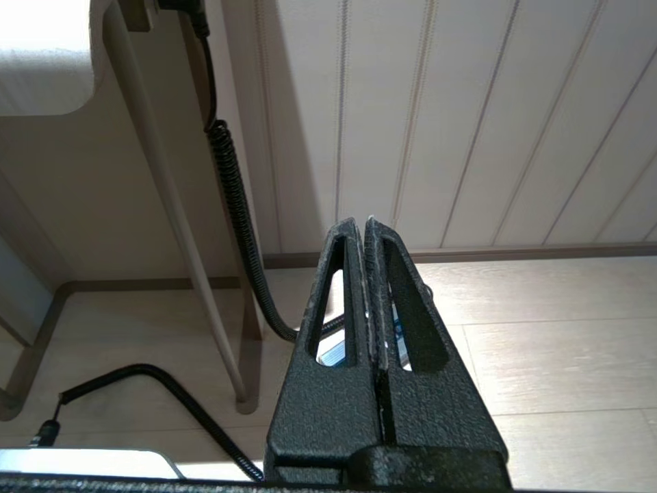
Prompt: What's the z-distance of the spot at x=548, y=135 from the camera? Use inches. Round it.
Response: Estimated at 34 in.

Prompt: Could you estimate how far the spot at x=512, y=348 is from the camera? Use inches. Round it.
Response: 41 in from the camera.

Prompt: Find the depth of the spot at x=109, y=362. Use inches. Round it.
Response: It's roughly 40 in from the lens.

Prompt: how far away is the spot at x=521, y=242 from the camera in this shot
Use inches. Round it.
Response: Maybe 47 in.

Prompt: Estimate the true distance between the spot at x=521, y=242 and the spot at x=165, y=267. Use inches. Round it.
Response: Just about 37 in.

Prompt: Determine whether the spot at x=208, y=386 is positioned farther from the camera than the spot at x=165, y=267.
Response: no

